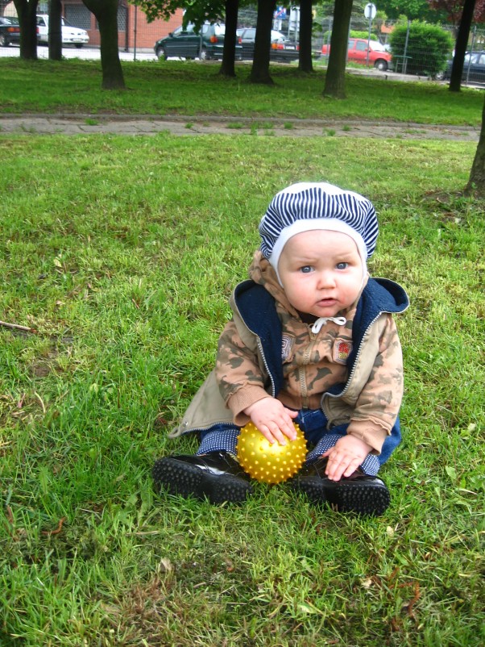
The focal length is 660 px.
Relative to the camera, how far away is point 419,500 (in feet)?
7.65

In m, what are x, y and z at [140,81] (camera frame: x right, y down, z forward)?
(-2.72, -6.45, 17.52)

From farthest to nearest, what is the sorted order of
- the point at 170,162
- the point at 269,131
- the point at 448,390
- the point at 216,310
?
1. the point at 269,131
2. the point at 170,162
3. the point at 216,310
4. the point at 448,390

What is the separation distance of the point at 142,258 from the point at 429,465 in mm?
2530

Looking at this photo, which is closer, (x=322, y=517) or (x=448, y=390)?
(x=322, y=517)

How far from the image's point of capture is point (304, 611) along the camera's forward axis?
6.14 feet

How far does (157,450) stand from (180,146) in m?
6.33

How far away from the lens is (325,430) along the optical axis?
2.56m

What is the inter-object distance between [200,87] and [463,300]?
14.1 metres

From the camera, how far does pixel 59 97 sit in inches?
488

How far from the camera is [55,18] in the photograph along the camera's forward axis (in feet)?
82.0

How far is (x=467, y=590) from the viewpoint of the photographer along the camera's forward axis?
6.41 ft

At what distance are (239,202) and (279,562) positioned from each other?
13.1ft

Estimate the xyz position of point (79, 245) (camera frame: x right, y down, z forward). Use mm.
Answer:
(-1121, -534, 4516)

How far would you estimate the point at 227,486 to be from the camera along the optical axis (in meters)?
2.26

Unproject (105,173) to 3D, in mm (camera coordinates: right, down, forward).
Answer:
(-1348, -1475, 6453)

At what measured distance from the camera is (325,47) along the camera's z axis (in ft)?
138

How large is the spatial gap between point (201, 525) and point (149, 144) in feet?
22.7

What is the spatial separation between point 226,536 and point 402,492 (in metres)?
0.66

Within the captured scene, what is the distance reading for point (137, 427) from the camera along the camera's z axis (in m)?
2.72

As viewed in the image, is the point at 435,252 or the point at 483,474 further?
the point at 435,252

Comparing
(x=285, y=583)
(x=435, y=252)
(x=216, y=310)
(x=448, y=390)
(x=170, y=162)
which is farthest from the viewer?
(x=170, y=162)
